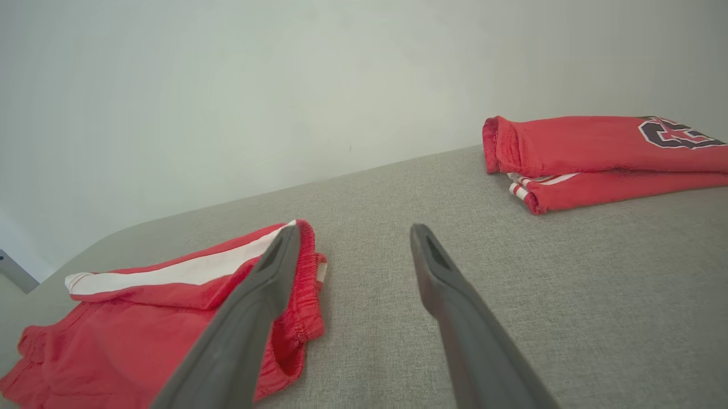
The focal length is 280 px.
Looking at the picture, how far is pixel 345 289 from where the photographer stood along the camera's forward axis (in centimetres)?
23.4

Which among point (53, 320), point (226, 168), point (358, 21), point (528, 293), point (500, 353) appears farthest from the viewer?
point (226, 168)

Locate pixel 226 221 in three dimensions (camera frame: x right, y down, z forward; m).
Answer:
(-0.201, -0.005, 0.404)

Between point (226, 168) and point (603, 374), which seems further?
point (226, 168)

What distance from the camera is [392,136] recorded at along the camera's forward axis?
0.60 meters

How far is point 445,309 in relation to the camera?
7.4cm

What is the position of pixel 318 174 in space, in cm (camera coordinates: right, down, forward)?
(-10.7, -11.9, 65.4)

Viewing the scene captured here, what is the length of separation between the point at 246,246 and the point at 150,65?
541mm

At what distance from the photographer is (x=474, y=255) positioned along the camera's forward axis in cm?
22.8

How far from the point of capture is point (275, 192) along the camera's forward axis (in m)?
0.47

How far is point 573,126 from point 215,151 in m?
0.67

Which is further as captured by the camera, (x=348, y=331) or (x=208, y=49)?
(x=208, y=49)

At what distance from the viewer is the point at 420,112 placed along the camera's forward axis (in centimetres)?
56.8

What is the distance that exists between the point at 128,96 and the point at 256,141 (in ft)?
0.96

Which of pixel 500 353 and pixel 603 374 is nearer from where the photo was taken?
pixel 500 353

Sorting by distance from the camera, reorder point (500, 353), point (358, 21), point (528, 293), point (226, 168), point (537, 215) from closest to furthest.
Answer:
point (500, 353) → point (528, 293) → point (537, 215) → point (358, 21) → point (226, 168)

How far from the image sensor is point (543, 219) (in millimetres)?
240

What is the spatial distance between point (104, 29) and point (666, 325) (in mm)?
911

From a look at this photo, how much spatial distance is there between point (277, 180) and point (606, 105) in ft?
2.32

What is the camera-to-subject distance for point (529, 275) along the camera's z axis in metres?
0.20

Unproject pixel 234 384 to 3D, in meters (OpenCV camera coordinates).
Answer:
(-0.029, 0.035, 0.060)

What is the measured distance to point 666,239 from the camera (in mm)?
194

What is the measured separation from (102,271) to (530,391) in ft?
1.70
